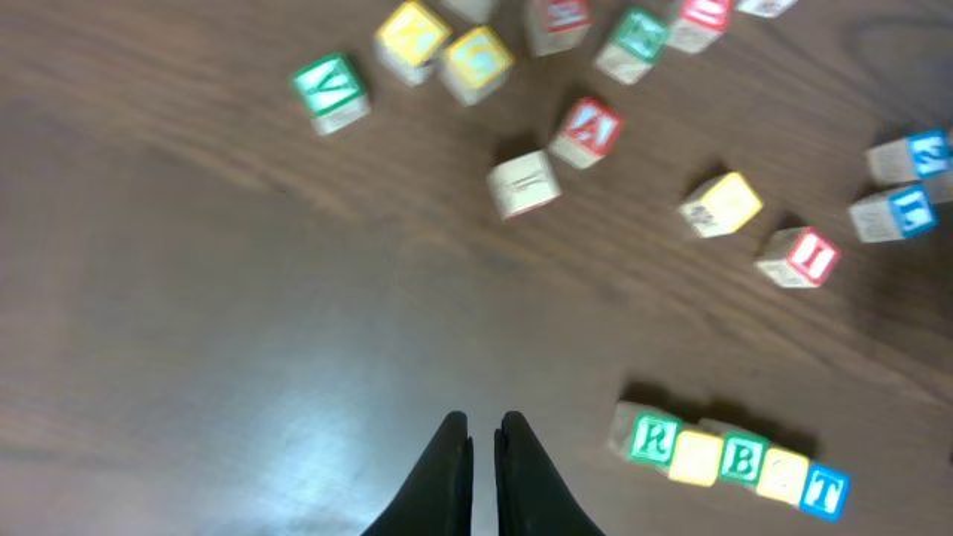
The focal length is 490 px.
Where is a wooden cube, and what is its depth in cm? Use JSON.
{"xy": [798, 259], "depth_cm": 31.1}
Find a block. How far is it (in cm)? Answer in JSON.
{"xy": [329, 87], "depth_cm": 27.7}
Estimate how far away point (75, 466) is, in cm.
27.9
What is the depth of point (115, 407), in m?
0.28
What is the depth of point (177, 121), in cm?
29.4
